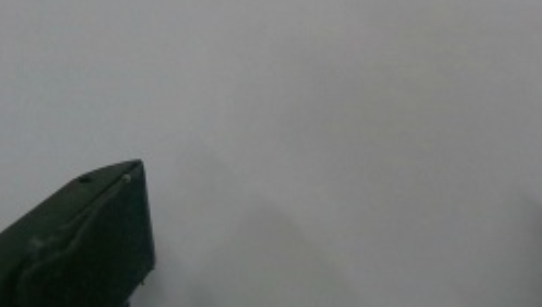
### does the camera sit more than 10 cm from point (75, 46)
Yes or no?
yes

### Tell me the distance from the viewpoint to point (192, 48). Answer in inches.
5.7 in

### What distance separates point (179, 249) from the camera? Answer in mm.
119 mm

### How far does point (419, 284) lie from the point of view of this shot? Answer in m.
0.106 m

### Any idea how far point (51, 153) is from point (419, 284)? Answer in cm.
10.3 cm

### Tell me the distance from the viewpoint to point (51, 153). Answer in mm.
138 mm

